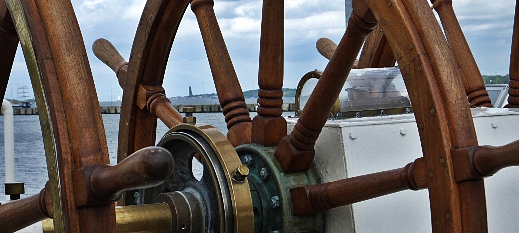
<question>I'm curious how wide the ship's wheel spoke seen at (143, 91) is.</question>
<answer>0.07 meters</answer>
